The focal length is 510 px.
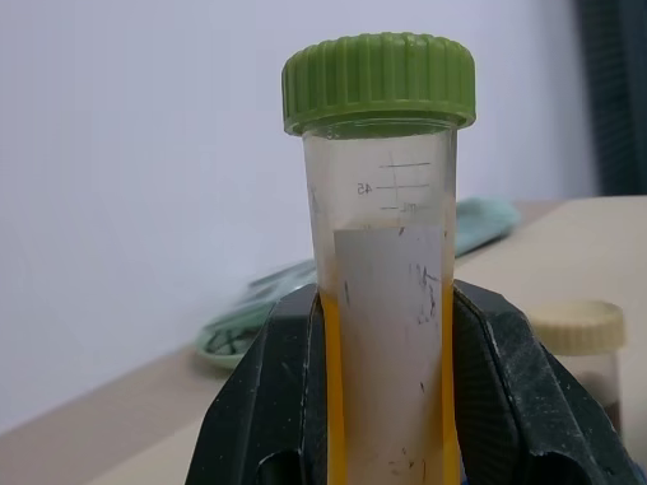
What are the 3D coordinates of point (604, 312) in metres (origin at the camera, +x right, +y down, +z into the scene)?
(0.096, 0.024, 0.168)

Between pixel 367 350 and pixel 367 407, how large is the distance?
1.0 centimetres

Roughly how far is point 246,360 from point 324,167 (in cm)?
3.4

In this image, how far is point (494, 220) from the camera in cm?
68.9

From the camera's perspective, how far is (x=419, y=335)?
83 mm

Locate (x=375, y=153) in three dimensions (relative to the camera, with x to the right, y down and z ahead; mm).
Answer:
(8, -14, 79)

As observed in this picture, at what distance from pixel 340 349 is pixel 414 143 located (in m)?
0.037

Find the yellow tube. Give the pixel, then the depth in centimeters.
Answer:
(387,318), 8.2 centimeters

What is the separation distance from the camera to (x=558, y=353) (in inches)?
6.72

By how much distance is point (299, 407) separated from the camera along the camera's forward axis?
6.3 cm

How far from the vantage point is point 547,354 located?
70 mm

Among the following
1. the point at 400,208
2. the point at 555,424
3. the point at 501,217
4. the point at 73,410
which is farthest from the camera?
the point at 501,217

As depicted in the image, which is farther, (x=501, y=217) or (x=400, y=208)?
(x=501, y=217)

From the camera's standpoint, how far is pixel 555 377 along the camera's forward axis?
0.065 metres

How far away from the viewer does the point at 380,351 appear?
0.083m

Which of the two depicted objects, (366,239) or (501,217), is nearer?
(366,239)

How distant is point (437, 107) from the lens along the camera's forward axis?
75 mm
